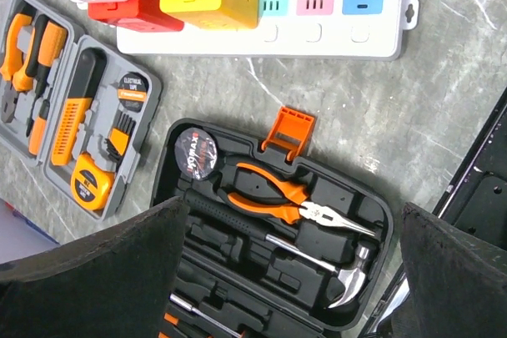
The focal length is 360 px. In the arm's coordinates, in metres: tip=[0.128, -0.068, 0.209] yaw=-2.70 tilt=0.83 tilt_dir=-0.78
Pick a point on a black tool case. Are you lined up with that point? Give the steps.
Black tool case: at (250, 284)
Where the gripper would land if lowered vertically: (377, 160)
Error right in the picture ≈ -0.121 m
Error up in the picture ≈ -0.132 m
Picture right, in the arm's axes = (cos(yaw), sin(yaw)) = (cos(-2.70), sin(-2.70)) = (-0.904, -0.427)
Picture up, in the arm's axes = (-sin(yaw), cos(yaw)) = (0.427, -0.904)
Move = error right × picture right + error up × picture up = -0.121 × (-0.904, -0.427) + (-0.132) × (0.427, -0.904) = (0.053, 0.171) m
Goal = tip + move = (0.128, -0.068) + (0.053, 0.171) = (0.181, 0.103) m
Length of the move = √(0.053² + 0.171²) = 0.179 m
Lined up (within 0.02 m)? 0.179 ≥ 0.02, so no
